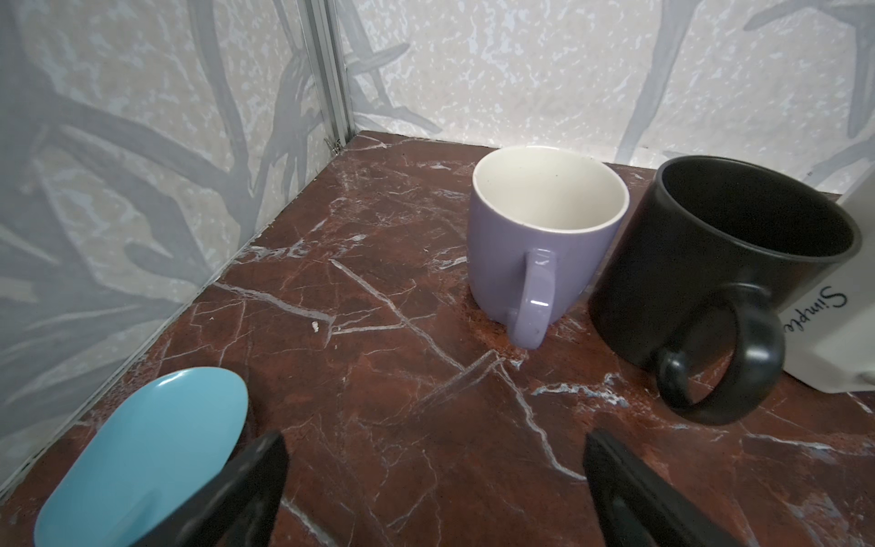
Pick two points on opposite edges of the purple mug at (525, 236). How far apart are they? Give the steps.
Physical span ≈ 7.9 cm
Edge pixels: (469, 207), (595, 273)
Apparent span = √((595 - 469)² + (273 - 207)²) = 142 px
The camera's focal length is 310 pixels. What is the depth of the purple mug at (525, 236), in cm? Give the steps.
Depth = focal length · physical span / apparent span = 310 · 7.9 / 142 = 17.2 cm
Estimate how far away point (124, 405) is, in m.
0.158
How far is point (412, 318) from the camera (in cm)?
21.9
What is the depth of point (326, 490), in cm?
15.1
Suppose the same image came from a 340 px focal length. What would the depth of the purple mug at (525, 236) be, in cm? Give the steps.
Depth = focal length · physical span / apparent span = 340 · 7.9 / 142 = 18.9 cm
